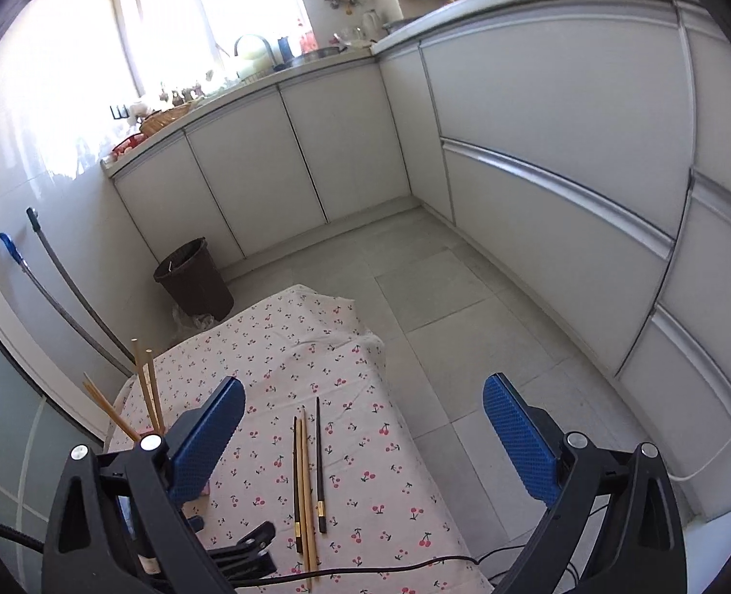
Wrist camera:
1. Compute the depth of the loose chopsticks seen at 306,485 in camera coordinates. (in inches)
12.2in
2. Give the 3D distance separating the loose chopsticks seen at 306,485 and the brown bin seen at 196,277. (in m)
0.915m
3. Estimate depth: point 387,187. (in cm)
125.5cm
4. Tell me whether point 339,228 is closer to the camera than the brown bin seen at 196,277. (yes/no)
no
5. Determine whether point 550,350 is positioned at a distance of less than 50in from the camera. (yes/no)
yes
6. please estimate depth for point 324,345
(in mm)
492mm
